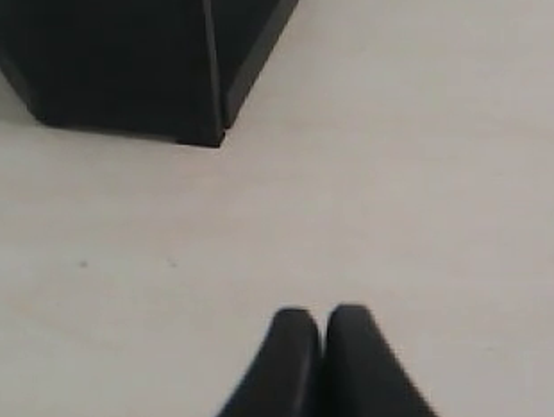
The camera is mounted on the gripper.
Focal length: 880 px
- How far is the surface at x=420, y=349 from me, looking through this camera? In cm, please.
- Somewhere near 34.7cm.
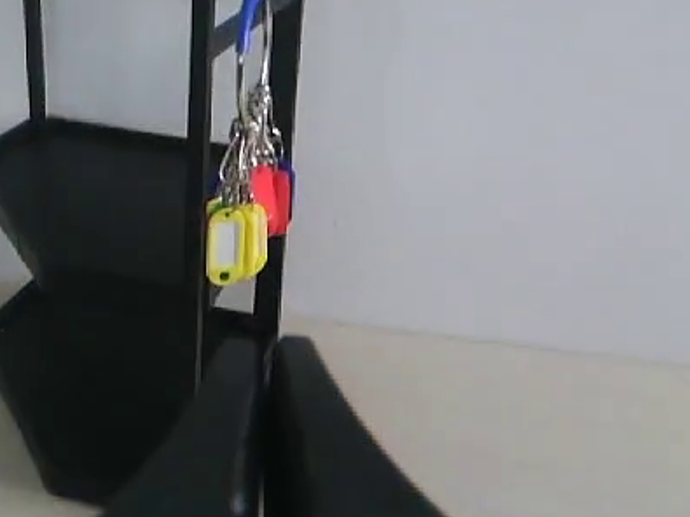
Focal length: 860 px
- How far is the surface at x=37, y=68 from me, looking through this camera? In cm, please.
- Somewhere near 69.1cm.
